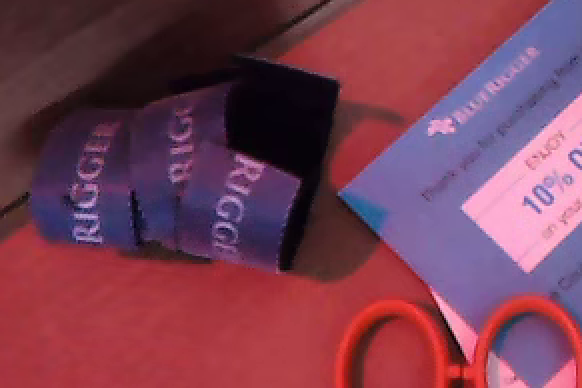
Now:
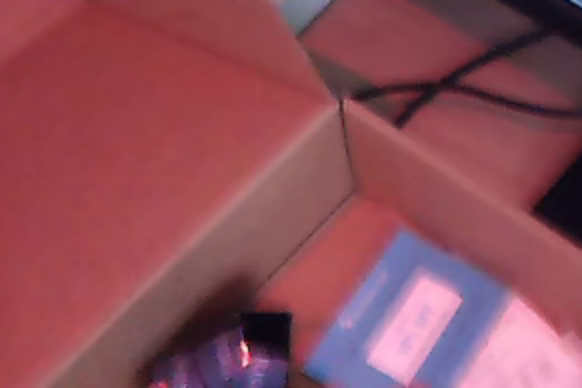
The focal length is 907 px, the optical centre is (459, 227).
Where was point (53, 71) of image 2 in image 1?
out of view
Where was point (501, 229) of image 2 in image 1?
out of view
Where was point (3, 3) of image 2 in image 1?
out of view
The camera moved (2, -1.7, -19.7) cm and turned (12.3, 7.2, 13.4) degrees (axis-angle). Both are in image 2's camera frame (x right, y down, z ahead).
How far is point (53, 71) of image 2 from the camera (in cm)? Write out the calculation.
In image 1: out of view, so can't triangulate
Estimated depth ≈ 44.8 cm
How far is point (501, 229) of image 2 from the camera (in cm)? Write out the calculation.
In image 1: out of view, so can't triangulate
Estimated depth ≈ 37.4 cm
